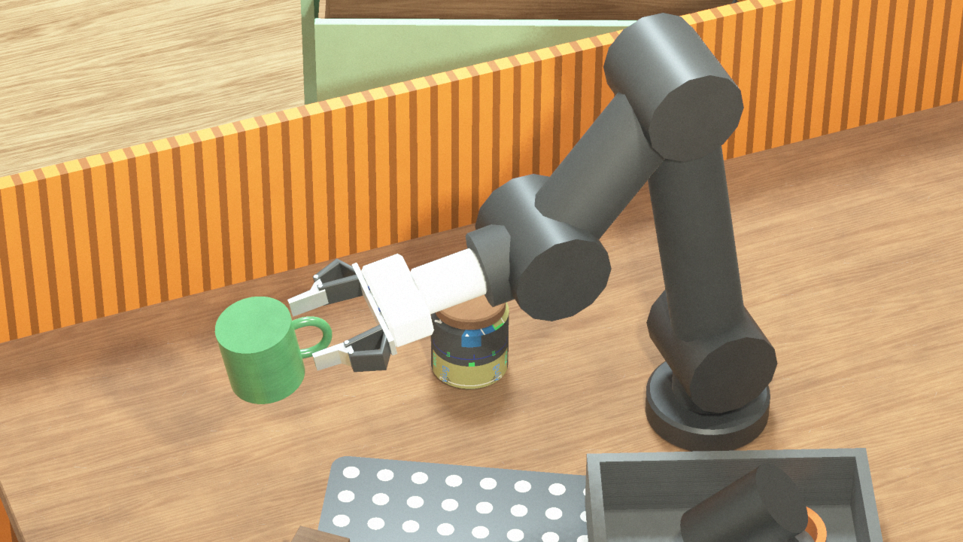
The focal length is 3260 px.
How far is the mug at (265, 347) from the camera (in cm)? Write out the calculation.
Real size ~ 10.5 cm
Endpoints: (221, 315), (304, 375)
Apparent size = sqrt((304 - 221)**2 + (375 - 315)**2) = 102 px
Depth = focal length * real size / apparent size = 3260 * 10.5 / 102 = 335.6 cm
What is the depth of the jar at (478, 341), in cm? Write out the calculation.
Real size ~ 8.6 cm
Endpoints: (431, 341), (508, 341)
Apparent size = 508 - 431 = 77 px
Depth = focal length * real size / apparent size = 3260 * 8.6 / 77 = 364.1 cm
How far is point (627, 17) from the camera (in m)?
4.311
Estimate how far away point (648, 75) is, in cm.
328.1
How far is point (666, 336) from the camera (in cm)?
357.0
